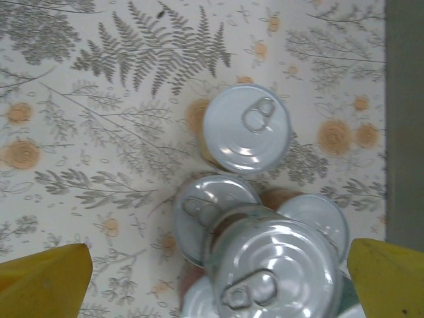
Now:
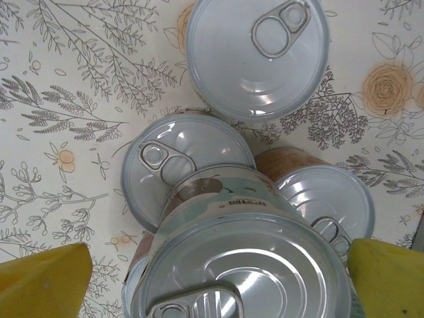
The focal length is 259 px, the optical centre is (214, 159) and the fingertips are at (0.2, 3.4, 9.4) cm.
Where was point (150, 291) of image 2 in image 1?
[221, 282]
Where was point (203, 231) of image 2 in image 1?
[247, 237]
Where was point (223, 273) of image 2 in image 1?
[262, 261]
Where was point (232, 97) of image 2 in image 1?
[237, 160]
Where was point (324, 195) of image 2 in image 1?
[311, 215]
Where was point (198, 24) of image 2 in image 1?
[210, 119]
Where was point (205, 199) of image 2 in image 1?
[241, 221]
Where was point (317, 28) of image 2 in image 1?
[281, 112]
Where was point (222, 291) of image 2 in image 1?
[265, 273]
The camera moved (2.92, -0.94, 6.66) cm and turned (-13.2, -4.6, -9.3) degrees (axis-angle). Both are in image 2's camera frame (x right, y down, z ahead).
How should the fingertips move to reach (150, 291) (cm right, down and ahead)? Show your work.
Match in image 1: (221, 282)
Lens distortion: small
Corrected for the turn = (221, 282) rotated by (13.2, 4.6, 9.3) degrees = (227, 217)
Parallax in x = 227 − 150 = 77 px
Pixels from centre = 227 − 214 = 13 px
Depth = (focal length × move right − pixels from centre × move ahead) / parallax = (259 × 2.92 − 13 × 6.66) / 77 = (756.28 − 86.58) / 77 = 669.7 / 77 = 8.7 cm
Right of the camera = (x − centre x) × depth / focal length = (150 − 214) × 8.7 / 259 = -2.1 cm
Down from the camera = (y − centre y) × depth / focal length = (291 − 159) × 8.7 / 259 = 4.4 cm
Offset = (right, down, depth) − fingertips = (-2.1, 4.4, 8.7) − (0.2, 3.4, 9.4) = (-2.3, 1.0, -0.7) cm
If I closed now, would that point be between the fingertips? maybe
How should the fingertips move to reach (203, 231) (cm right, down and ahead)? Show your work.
Match in image 1: (247, 237)
Lens distortion: small
Corrected for the turn = (247, 237) rotated by (13.2, 4.6, 9.3) degrees = (259, 182)
Parallax in x = 259 − 203 = 56 px
Pixels from centre = 259 − 214 = 45 px
Depth = (focal length × move right − pixels from centre × move ahead) / parallax = (259 × 2.92 − 45 × 6.66) / 56 = (756.28 − 299.7) / 56 = 456.58 / 56 = 8.2 cm
Right of the camera = (x − centre x) × depth / focal length = (203 − 214) × 8.2 / 259 = -0.3 cm
Down from the camera = (y − centre y) × depth / focal length = (231 − 159) × 8.2 / 259 = 2.3 cm
Offset = (right, down, depth) − fingertips = (-0.3, 2.3, 8.2) − (0.2, 3.4, 9.4) = (-0.5, -1.1, -1.2) cm
If I closed now, would that point be between the fingertips? maybe
